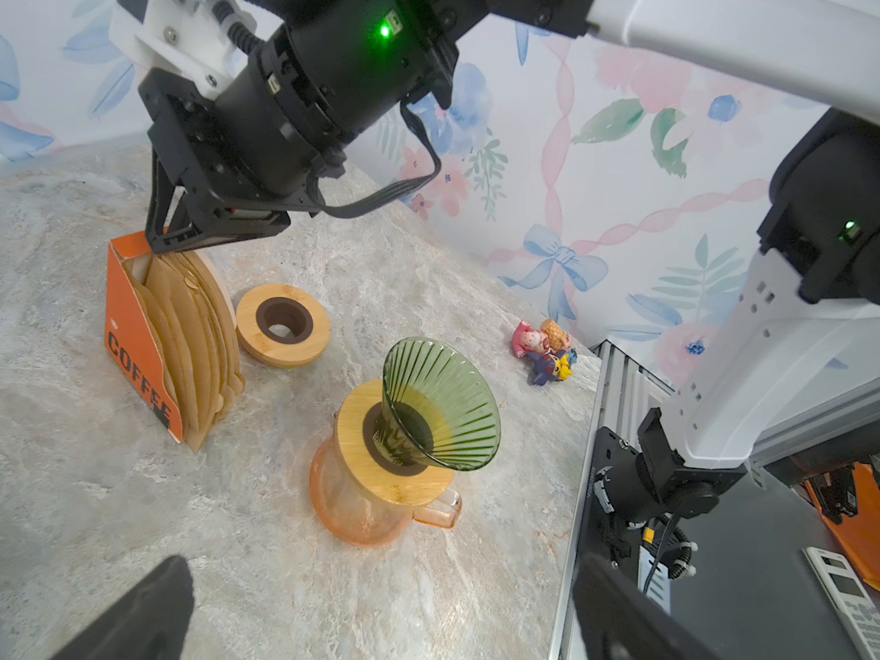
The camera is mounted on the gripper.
**If the camera pans right, will the orange box located at [134, 327] drift toward the middle of the frame?**
no

**Viewing this photo on a small screen that starts at the top and scrolls down, which of the green ribbed dripper located at [449, 401] or the carafe located at [358, 515] comes into view last?**
the carafe

